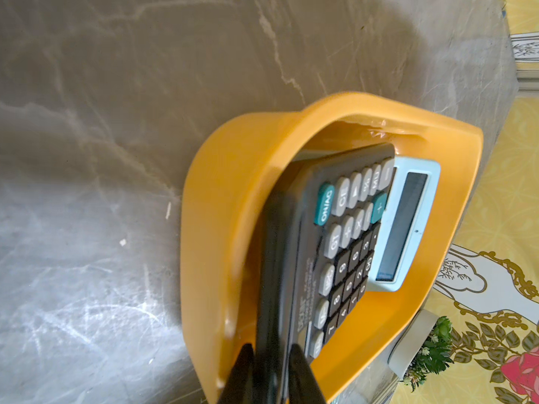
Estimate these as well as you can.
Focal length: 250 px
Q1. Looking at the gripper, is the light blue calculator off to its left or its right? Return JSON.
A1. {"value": "right"}

